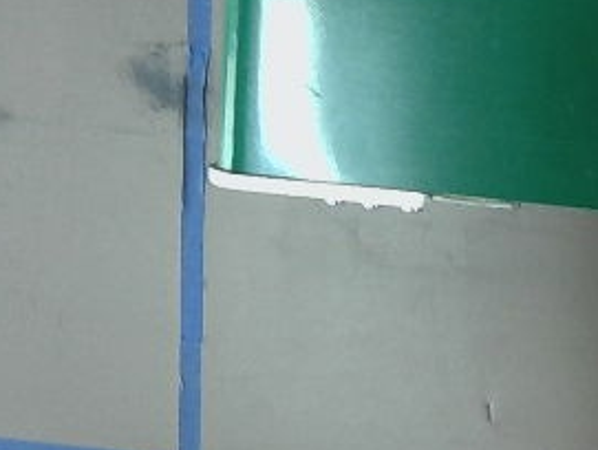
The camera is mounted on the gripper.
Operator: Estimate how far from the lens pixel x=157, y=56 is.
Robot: Its depth is about 44.8 cm.
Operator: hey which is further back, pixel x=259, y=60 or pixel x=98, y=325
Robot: That would be pixel x=98, y=325.
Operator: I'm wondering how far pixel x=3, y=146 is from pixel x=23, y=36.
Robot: They're about 5.1 cm apart.
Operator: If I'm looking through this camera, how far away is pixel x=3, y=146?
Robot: 47.5 cm, roughly.
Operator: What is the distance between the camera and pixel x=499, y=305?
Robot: Somewhere near 44.6 cm.
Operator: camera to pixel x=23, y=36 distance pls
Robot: I'd say 45.9 cm.
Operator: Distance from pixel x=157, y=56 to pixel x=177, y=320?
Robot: It comes to 12.1 cm.
